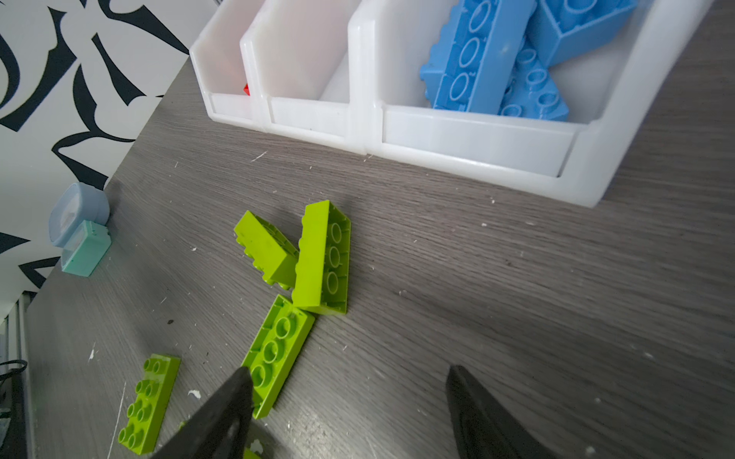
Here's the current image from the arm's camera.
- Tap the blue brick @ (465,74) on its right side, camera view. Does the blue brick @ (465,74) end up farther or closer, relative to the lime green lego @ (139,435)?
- Closer
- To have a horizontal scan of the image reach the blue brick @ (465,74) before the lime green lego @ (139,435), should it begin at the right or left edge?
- Right
